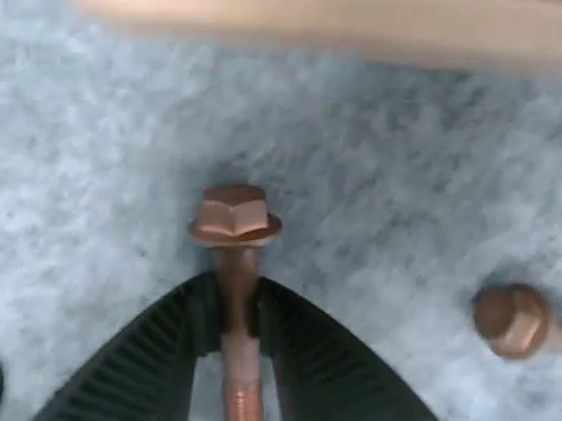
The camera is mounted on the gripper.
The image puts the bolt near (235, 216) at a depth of 106 mm.
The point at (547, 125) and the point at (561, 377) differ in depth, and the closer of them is the point at (547, 125).
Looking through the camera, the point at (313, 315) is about 112 mm away.
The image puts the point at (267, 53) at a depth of 114 mm.
